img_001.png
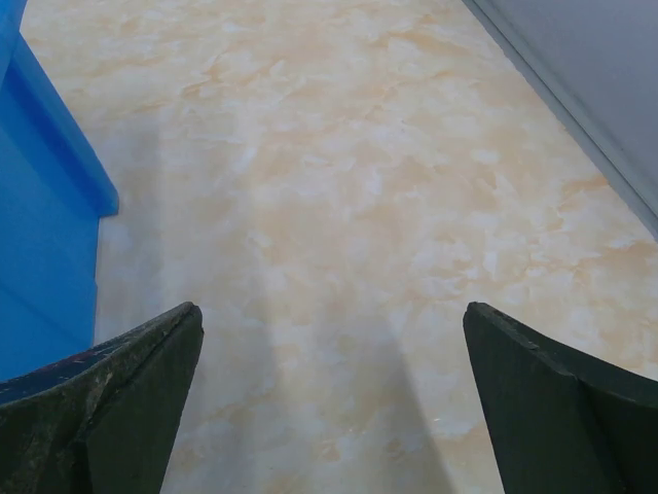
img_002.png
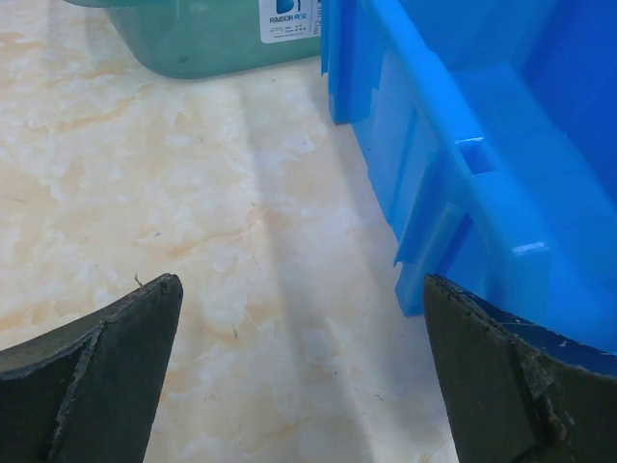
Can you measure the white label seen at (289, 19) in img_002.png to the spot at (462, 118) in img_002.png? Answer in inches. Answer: 7 inches
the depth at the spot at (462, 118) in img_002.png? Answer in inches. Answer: 5 inches
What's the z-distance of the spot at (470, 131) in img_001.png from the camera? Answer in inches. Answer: 12 inches
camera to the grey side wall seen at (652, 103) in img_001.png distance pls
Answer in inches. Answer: 12 inches
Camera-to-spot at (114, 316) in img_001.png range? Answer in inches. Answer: 9 inches
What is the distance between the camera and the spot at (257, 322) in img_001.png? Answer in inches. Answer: 9 inches
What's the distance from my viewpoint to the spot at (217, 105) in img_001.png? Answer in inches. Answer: 12 inches
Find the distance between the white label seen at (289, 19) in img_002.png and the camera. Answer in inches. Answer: 11 inches
